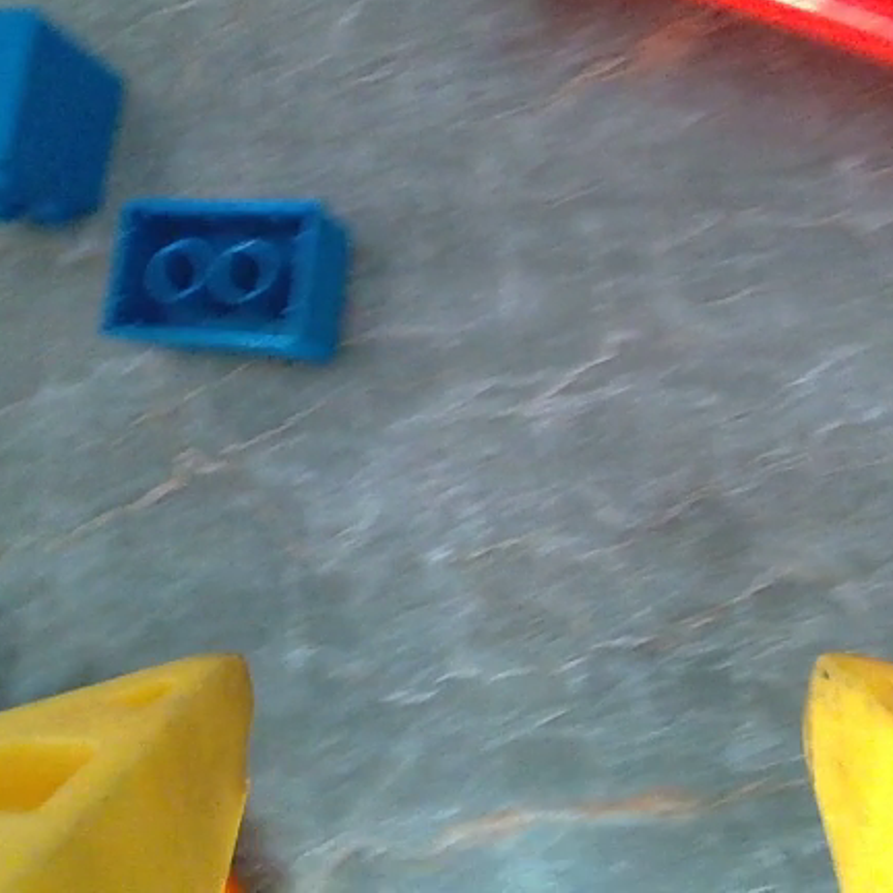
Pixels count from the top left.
Prompt: If the upturned brick at <228, 278> and the block at <13, 106> swapped places, would the upturned brick at <228, 278> end up farther left in the picture?
Response: yes

Prompt: Which way would a fan aimed from the block at <13, 106> at the upturned brick at <228, 278> push the air, left or right as seen by the camera?
Response: right

